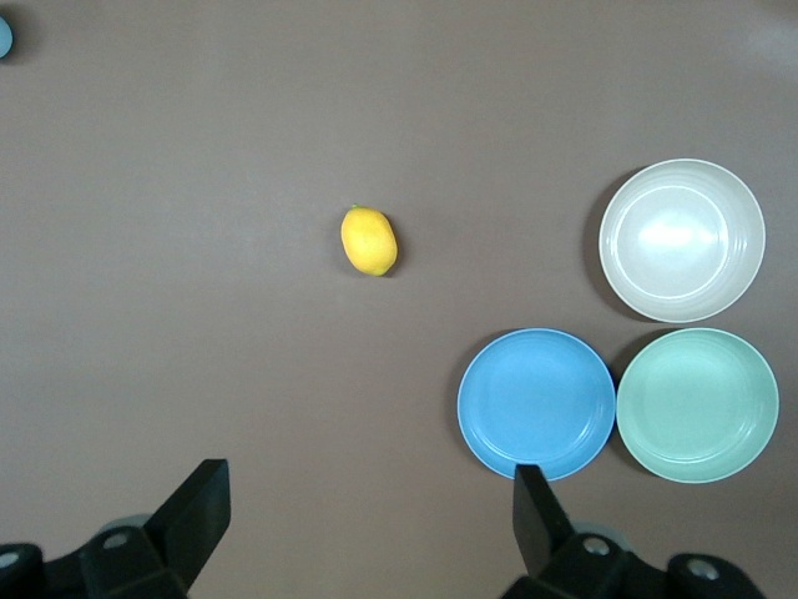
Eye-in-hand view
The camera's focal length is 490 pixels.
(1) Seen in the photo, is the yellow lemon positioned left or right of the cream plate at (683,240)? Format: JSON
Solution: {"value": "left"}
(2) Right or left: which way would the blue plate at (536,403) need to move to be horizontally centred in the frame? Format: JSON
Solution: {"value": "left"}
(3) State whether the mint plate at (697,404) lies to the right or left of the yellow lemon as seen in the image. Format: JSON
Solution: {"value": "right"}
